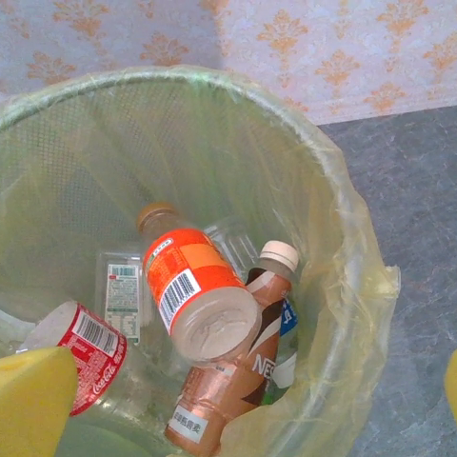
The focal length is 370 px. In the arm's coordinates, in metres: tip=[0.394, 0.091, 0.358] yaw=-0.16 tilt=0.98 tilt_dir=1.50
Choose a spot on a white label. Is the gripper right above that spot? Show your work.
White label: at (191, 426)
Where the gripper would land: (282, 391)
Gap right in the picture: about -0.067 m
Gap up in the picture: about -0.010 m
Picture right, in the arm's axes = (cos(yaw), sin(yaw)) = (cos(-0.16), sin(-0.16)) = (0.987, -0.159)
Picture up, in the arm's axes = (-sin(yaw), cos(yaw)) = (0.159, 0.987)
Move = gap right * picture right + gap up * picture up = -0.067 * (0.987, -0.159) + (-0.010) * (0.159, 0.987) = (-0.068, 0.001) m
New position = tip + move = (0.394, 0.091) + (-0.068, 0.001) = (0.326, 0.092) m
Distance to move = sqrt((-0.068)^2 + 0.001^2) = 0.068 m
Lined up (within 0.02 m)? 0.068 >= 0.02, so no
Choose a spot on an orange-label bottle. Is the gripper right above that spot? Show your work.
Orange-label bottle: at (185, 267)
Where the gripper would land: (282, 391)
Gap right in the picture: about -0.066 m
Gap up in the picture: about 0.081 m
Picture right, in the arm's axes = (cos(yaw), sin(yaw)) = (cos(-0.16), sin(-0.16)) = (0.987, -0.159)
Picture up, in the arm's axes = (-sin(yaw), cos(yaw)) = (0.159, 0.987)
Move = gap right * picture right + gap up * picture up = -0.066 * (0.987, -0.159) + 0.081 * (0.159, 0.987) = (-0.052, 0.090) m
New position = tip + move = (0.394, 0.091) + (-0.052, 0.090) = (0.342, 0.181) m
Distance to move = sqrt((-0.052)^2 + 0.090^2) = 0.104 m
Lined up (within 0.02 m)? 0.104 >= 0.02, so no
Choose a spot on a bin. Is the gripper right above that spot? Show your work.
Bin: at (56, 173)
Where the gripper would land: (282, 391)
Gap right in the picture: about -0.169 m
Gap up in the picture: about 0.156 m
Picture right, in the arm's axes = (cos(yaw), sin(yaw)) = (cos(-0.16), sin(-0.16)) = (0.987, -0.159)
Picture up, in the arm's axes = (-sin(yaw), cos(yaw)) = (0.159, 0.987)
Move = gap right * picture right + gap up * picture up = -0.169 * (0.987, -0.159) + 0.156 * (0.159, 0.987) = (-0.142, 0.181) m
New position = tip + move = (0.394, 0.091) + (-0.142, 0.181) = (0.252, 0.272) m
Distance to move = sqrt((-0.142)^2 + 0.181^2) = 0.230 m
Lined up (within 0.02 m)? 0.230 >= 0.02, so no
